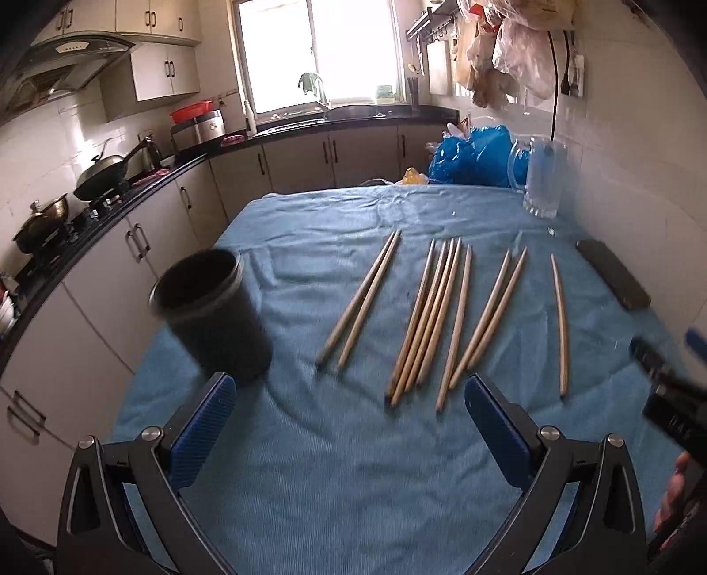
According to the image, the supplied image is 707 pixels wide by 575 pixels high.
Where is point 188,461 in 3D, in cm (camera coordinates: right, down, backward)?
(-5.2, 5.3, -6.4)

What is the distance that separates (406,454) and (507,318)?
0.572ft

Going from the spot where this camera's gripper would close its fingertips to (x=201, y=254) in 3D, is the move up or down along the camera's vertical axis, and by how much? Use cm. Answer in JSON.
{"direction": "up", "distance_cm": 7.1}

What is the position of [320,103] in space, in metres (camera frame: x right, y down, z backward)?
(-0.196, -1.219, -1.405)

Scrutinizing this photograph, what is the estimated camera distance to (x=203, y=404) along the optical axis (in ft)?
0.27

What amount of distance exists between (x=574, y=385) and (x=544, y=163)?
0.41 meters

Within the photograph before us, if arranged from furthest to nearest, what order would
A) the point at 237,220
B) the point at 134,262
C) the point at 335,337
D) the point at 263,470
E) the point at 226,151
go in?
the point at 226,151
the point at 134,262
the point at 237,220
the point at 335,337
the point at 263,470

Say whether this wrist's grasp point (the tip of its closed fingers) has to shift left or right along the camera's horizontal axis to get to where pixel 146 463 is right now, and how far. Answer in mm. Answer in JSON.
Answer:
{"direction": "left", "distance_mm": 56}

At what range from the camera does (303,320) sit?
276mm

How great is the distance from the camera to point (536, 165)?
383mm

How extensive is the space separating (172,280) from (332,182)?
4.529 ft

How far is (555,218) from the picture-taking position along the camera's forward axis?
1.355 ft

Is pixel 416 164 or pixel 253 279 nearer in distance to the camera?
pixel 253 279

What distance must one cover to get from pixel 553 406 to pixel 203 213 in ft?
5.22

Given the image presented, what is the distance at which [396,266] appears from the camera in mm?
333

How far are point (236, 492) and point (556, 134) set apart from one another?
922mm

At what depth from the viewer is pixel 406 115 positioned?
1259 mm

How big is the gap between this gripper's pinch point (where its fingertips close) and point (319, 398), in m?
0.10

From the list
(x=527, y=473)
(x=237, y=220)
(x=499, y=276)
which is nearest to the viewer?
(x=527, y=473)

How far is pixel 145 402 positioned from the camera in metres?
0.20

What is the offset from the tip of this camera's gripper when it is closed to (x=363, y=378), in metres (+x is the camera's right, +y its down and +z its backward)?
(0.010, 0.034, -0.089)

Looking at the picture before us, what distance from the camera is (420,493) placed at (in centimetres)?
14.2

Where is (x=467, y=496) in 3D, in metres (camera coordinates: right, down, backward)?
(0.078, 0.135, -0.134)

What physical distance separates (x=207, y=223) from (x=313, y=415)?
4.817ft

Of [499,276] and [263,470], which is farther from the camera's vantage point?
[499,276]

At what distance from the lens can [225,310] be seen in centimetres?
17.4

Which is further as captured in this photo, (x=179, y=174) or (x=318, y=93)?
(x=318, y=93)
